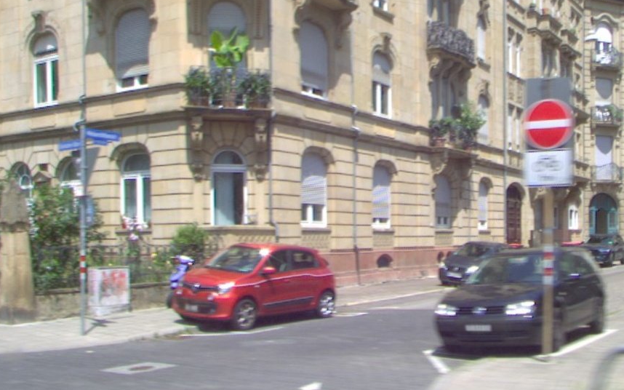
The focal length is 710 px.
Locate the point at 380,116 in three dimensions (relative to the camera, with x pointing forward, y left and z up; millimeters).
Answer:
(25331, -2431, 2652)

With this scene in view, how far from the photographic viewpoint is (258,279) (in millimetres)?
13794

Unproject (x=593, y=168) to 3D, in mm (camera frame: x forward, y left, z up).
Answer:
(45821, -18545, 1708)

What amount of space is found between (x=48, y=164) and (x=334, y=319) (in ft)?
41.3

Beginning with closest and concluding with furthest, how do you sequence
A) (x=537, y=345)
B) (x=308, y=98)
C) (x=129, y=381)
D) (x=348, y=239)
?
(x=129, y=381) → (x=537, y=345) → (x=308, y=98) → (x=348, y=239)

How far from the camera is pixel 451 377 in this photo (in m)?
8.17

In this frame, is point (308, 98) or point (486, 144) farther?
point (486, 144)

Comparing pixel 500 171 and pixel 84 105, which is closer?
pixel 84 105

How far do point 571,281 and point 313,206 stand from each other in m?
12.4

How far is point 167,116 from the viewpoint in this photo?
65.0 feet

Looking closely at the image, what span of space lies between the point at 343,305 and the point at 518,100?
2191 centimetres

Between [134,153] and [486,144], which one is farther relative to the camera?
[486,144]

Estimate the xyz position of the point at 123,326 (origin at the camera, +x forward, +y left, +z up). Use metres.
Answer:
(13.78, 3.56, -2.41)

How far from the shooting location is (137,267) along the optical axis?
54.9ft

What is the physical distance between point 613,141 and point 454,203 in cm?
2287

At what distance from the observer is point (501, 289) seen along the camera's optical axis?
9755mm

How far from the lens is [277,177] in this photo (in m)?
20.0

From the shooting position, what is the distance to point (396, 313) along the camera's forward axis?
15919mm

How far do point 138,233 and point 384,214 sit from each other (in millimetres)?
8898

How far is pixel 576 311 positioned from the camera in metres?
10.1

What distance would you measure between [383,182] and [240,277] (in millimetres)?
12718

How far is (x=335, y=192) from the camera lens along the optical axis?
73.3 ft

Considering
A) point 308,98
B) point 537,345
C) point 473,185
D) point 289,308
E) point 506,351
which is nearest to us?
point 537,345
